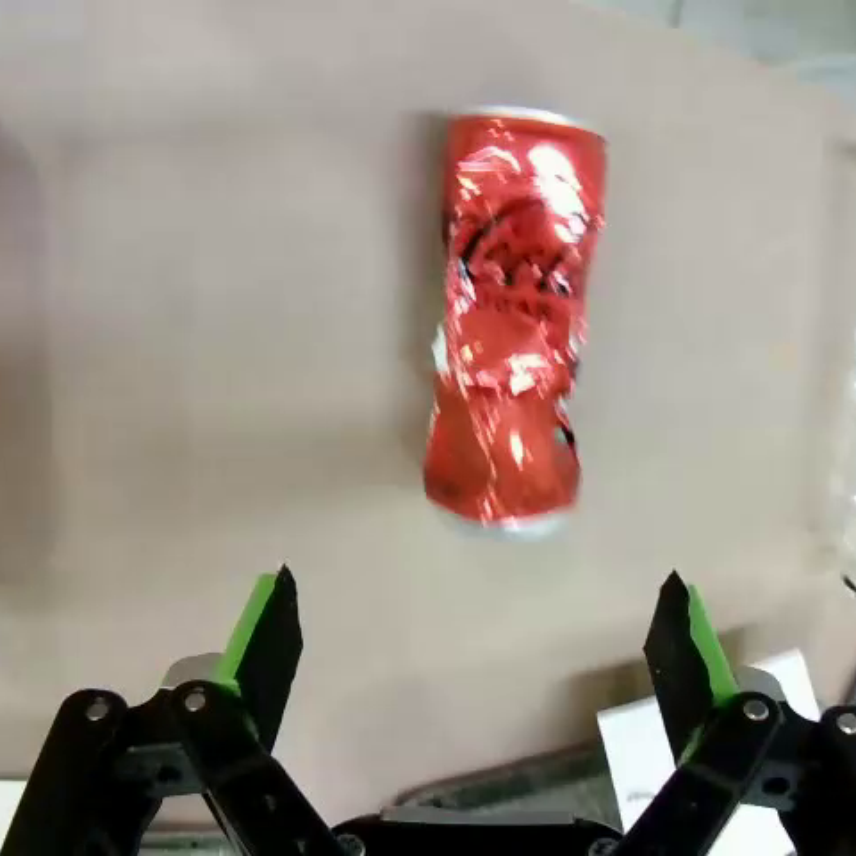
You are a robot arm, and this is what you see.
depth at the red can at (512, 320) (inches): 7.3
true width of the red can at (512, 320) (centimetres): 4.2
